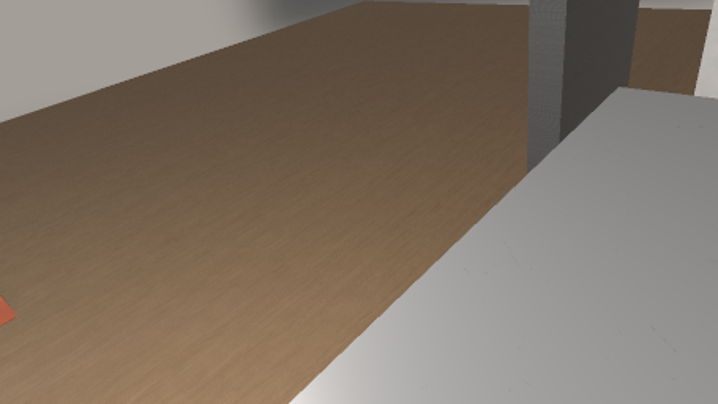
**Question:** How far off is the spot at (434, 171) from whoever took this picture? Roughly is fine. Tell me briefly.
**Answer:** Estimated at 2.1 meters.

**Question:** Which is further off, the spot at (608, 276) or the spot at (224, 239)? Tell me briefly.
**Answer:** It would be the spot at (224, 239).

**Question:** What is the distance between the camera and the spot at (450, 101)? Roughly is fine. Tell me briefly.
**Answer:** Around 2.8 meters.

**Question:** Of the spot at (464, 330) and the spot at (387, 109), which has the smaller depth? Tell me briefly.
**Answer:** The spot at (464, 330) is nearer.

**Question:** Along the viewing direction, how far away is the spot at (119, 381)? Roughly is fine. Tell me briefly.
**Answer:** 1.5 meters from the camera.

